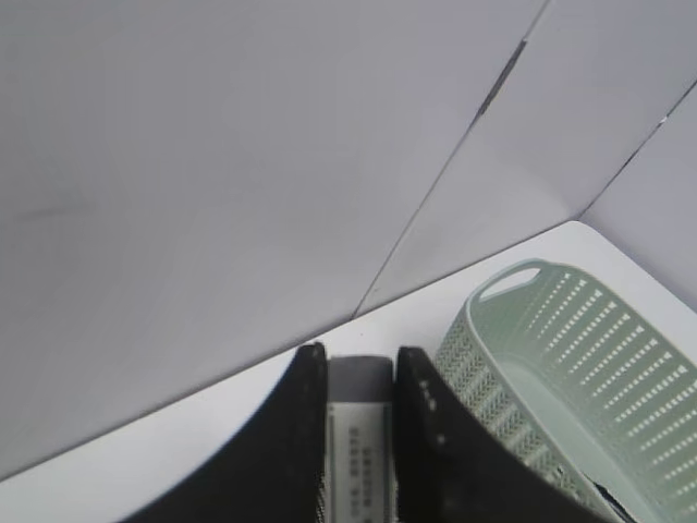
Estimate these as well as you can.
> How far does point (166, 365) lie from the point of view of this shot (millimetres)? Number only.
265
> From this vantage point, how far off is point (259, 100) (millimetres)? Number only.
178
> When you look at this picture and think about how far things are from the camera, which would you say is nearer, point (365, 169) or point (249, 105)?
point (249, 105)
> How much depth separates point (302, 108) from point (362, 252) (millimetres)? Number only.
125
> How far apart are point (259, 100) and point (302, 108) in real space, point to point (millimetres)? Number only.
21
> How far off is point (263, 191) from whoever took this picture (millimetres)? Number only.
215
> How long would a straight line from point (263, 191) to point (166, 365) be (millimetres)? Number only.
111
